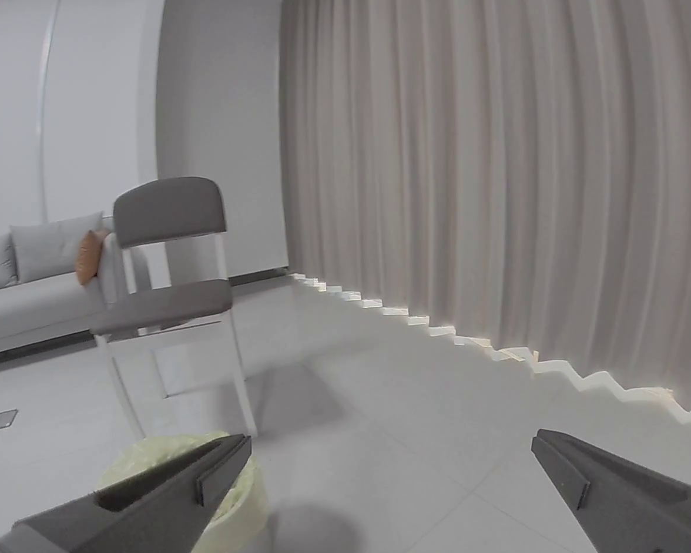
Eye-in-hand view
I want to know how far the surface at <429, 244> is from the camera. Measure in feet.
Approx. 4.8 feet.
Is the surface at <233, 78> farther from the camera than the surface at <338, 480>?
Yep.
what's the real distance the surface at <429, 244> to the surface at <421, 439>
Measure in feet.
Approx. 3.1 feet.
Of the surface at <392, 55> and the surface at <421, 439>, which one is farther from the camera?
The surface at <392, 55>.
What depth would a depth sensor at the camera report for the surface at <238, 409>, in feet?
Approx. 3.3 feet.
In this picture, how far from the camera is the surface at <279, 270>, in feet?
Approx. 9.9 feet.
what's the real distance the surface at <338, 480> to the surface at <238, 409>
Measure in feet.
Approx. 1.6 feet.
